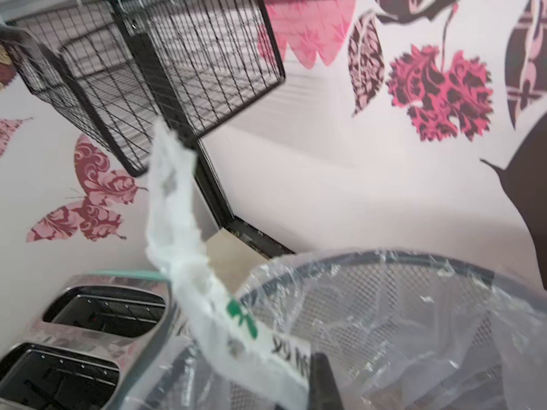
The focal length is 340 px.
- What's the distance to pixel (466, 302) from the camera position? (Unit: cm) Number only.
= 17.7
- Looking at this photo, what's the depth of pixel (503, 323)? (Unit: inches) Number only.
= 6.5
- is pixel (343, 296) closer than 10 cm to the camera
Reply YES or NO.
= NO
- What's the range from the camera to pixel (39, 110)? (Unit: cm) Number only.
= 53.1
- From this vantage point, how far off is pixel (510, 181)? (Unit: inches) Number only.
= 9.7
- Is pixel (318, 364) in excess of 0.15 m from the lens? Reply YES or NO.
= NO
